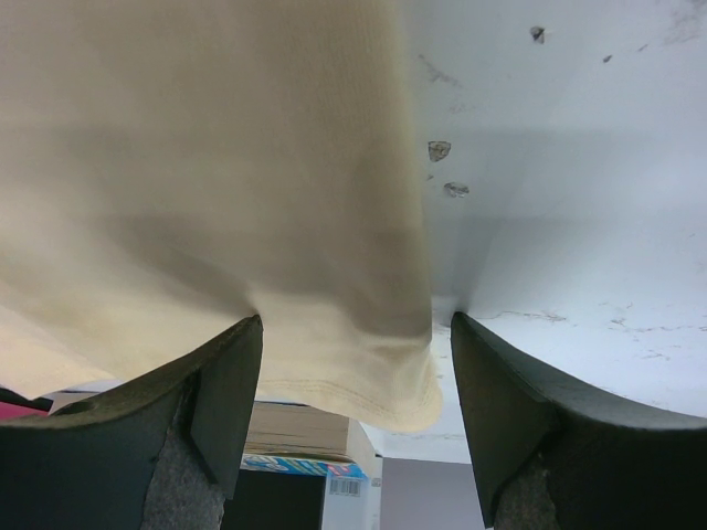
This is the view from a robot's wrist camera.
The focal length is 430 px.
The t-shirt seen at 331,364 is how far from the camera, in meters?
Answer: 0.178
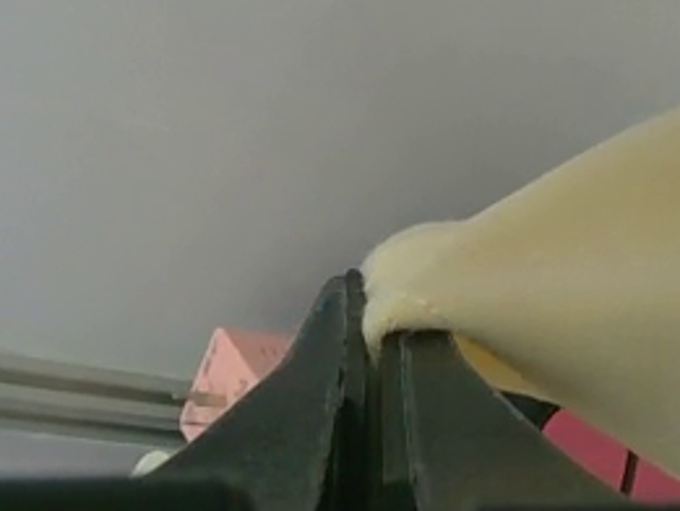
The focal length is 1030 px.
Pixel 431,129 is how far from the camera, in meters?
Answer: 0.517
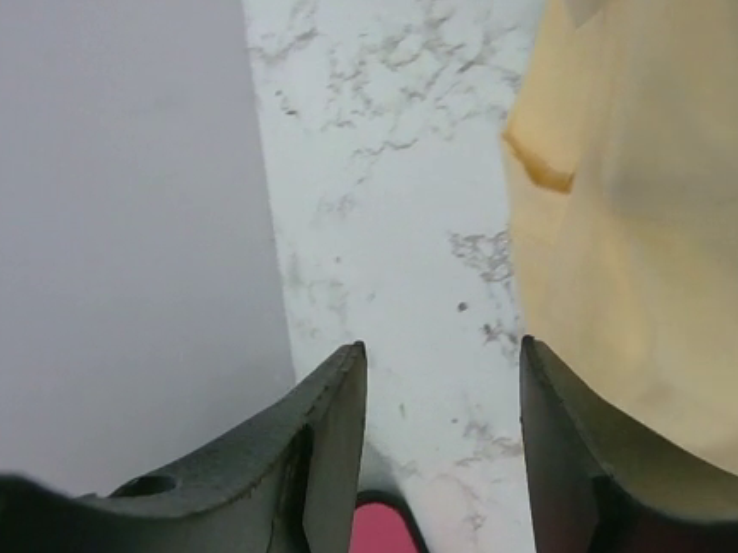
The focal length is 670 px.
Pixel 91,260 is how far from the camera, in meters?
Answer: 0.459
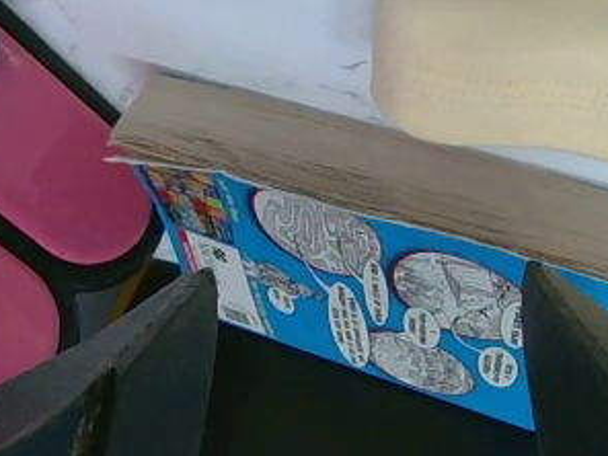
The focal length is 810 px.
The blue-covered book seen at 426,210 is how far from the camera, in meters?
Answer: 0.229
